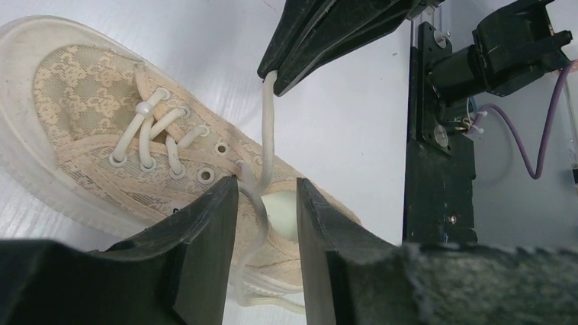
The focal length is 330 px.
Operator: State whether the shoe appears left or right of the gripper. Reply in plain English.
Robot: Looks like left.
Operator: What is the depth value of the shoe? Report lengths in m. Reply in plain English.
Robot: 0.173 meters, roughly.
